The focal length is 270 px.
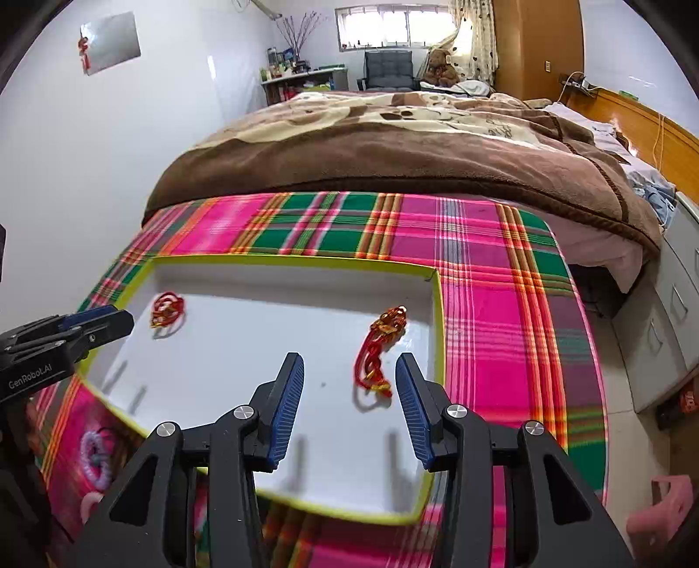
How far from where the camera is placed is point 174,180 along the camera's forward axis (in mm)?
657

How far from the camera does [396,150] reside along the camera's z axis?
56.7 cm

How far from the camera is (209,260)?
0.217 metres

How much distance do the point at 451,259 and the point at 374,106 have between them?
971 mm

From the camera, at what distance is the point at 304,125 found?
0.756 m

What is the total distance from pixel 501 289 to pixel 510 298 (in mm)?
11

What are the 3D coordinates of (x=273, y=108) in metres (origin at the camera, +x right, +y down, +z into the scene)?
(-0.333, -0.831, 0.968)

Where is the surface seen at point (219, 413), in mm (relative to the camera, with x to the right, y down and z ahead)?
(-84, 79, 150)

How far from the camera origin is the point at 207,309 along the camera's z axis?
213 mm

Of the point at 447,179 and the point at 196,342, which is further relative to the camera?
the point at 447,179

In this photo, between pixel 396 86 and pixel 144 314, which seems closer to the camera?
pixel 144 314

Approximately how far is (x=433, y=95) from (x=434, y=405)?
1413 millimetres

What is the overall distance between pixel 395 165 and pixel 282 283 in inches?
18.58

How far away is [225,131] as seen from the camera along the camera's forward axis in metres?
0.808

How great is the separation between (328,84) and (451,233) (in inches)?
99.48

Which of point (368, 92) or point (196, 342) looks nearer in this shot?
point (196, 342)

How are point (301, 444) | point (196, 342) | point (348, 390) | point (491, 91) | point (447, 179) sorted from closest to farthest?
point (301, 444) → point (348, 390) → point (196, 342) → point (447, 179) → point (491, 91)

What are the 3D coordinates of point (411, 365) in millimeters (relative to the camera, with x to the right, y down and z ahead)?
(26, 30, 105)

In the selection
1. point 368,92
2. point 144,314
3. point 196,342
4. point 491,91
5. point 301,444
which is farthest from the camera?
point 491,91

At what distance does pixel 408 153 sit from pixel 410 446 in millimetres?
604

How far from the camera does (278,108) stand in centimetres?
97.0

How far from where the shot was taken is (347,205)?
298 millimetres

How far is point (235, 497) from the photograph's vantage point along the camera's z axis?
4.4cm
